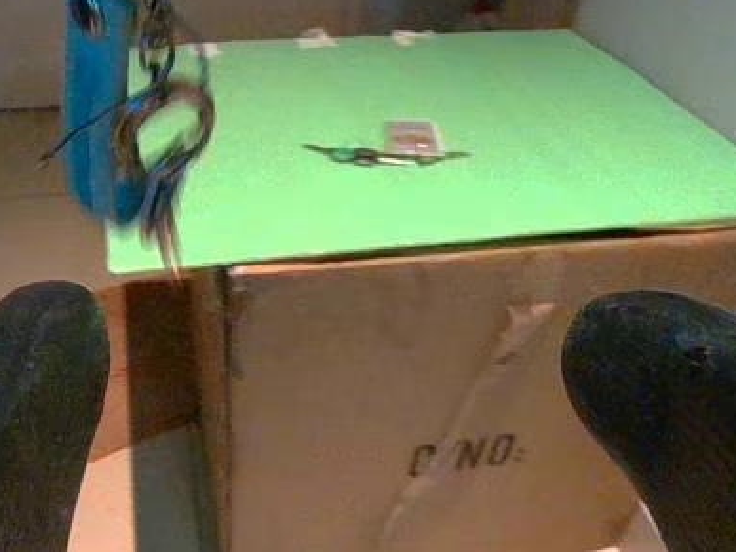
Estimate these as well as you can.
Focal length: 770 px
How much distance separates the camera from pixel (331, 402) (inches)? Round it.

I'd estimate 26 inches.

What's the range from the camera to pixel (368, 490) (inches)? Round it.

I'd say 30 inches.

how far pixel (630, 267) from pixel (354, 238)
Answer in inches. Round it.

About 9 inches, straight-line.

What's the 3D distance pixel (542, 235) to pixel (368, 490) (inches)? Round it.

roughly 12 inches

